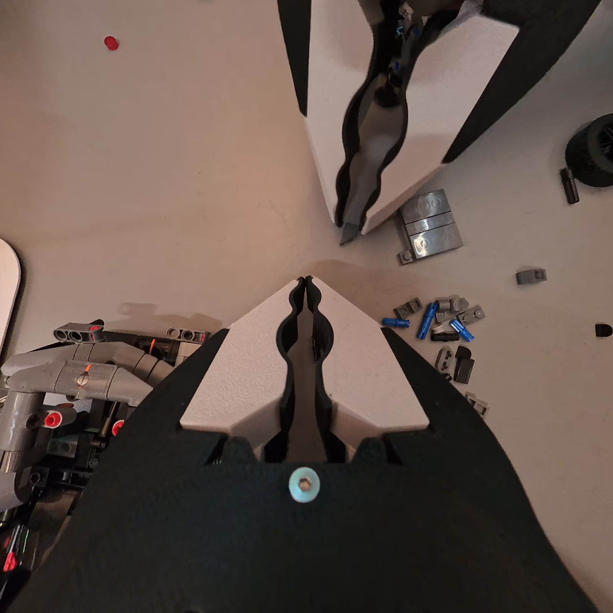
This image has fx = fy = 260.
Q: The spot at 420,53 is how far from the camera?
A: That's 8.5 cm.
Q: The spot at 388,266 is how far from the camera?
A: That's 17.1 cm.
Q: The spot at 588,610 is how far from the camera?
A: That's 3.9 cm.
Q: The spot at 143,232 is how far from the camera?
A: That's 17.4 cm.
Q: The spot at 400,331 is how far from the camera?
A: That's 16.7 cm.
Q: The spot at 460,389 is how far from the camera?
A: That's 16.3 cm.
